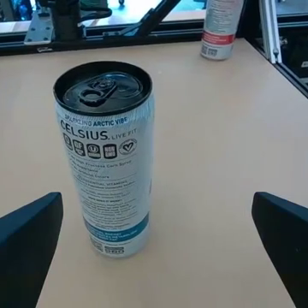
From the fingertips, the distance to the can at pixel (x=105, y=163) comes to 0.052 metres.
